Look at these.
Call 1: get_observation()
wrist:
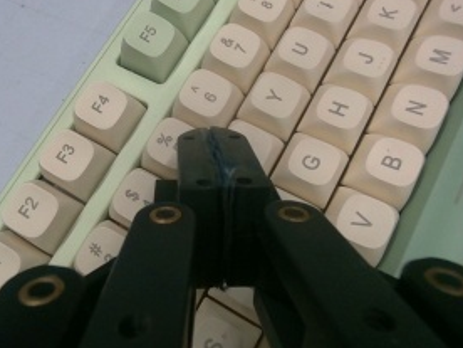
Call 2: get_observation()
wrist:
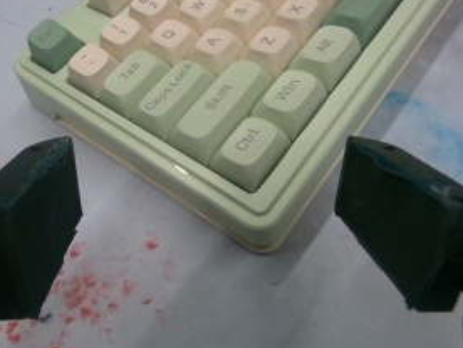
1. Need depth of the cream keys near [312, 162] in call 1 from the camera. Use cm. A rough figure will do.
Approximately 11 cm.
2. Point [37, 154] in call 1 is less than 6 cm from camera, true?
No.
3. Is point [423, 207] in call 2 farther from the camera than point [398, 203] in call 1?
No.
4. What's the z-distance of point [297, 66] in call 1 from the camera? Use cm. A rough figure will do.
Approximately 12 cm.
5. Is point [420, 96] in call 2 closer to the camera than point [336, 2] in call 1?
No.
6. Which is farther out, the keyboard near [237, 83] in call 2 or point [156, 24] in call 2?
Point [156, 24] in call 2.
